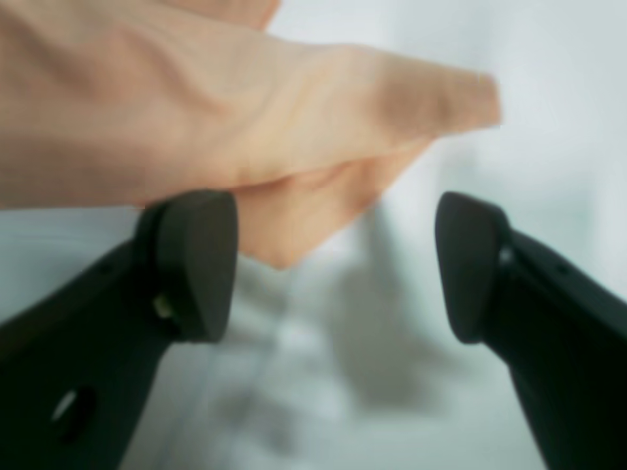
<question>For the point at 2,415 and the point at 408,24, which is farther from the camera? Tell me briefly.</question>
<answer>The farther one is the point at 408,24.</answer>
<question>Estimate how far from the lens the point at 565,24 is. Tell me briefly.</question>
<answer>I'd estimate 0.148m.</answer>
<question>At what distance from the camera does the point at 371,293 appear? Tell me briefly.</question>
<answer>I'd estimate 0.150m.</answer>
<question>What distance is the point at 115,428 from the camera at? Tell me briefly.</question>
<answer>0.070m from the camera.</answer>
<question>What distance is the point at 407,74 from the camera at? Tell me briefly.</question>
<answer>Around 0.147m.</answer>
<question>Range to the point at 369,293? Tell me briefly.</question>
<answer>Around 0.150m.</answer>
